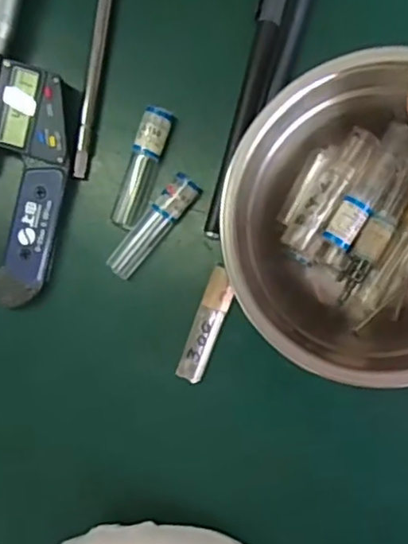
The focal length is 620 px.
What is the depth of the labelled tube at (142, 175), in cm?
29.5
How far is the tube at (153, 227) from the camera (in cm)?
29.8
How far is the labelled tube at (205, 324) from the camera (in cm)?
30.3
